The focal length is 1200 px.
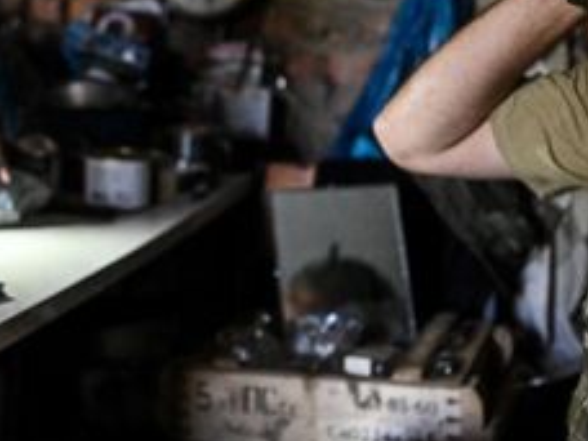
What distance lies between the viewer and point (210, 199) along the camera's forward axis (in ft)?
9.31

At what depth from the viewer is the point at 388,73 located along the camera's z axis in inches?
127

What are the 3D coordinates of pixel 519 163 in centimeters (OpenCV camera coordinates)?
(36, -9, 189)

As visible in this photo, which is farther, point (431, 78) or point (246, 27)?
point (246, 27)

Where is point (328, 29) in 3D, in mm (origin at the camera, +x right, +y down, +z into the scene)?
(100, -550, 3428)

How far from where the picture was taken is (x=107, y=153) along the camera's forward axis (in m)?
2.77

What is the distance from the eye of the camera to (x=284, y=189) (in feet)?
9.70

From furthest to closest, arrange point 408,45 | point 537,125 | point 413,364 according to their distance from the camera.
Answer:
point 408,45
point 413,364
point 537,125

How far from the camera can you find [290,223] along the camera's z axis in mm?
2906

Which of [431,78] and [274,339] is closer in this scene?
[431,78]

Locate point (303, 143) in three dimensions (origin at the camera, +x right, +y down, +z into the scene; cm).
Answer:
(3, -23, 352)

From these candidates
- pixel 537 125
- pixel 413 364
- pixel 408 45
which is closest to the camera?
pixel 537 125

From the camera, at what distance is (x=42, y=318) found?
6.19 ft

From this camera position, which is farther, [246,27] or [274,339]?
[246,27]

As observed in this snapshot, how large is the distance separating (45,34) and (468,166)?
2.00 metres

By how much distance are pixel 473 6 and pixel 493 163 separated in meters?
1.39

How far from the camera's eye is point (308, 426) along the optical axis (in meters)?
2.55

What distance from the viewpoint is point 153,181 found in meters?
2.75

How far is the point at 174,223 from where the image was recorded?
101 inches

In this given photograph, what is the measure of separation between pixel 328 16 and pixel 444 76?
5.09 feet

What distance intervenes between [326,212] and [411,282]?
269 millimetres

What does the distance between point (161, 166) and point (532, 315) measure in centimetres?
100

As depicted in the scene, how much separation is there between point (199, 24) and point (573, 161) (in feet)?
6.05
